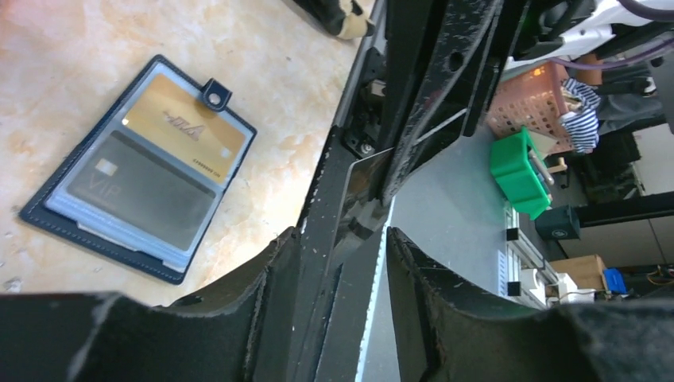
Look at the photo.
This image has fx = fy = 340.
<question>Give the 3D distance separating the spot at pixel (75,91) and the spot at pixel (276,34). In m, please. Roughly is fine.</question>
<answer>about 0.22 m</answer>
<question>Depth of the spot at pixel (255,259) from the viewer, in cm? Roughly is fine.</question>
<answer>about 11 cm</answer>
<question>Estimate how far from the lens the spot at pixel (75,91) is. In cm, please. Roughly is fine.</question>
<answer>about 24 cm</answer>
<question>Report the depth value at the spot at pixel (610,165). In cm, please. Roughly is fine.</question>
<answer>about 460 cm</answer>
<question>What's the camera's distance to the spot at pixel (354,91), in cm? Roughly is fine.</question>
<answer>about 47 cm</answer>
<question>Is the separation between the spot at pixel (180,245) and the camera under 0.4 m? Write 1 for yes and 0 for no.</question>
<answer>1</answer>
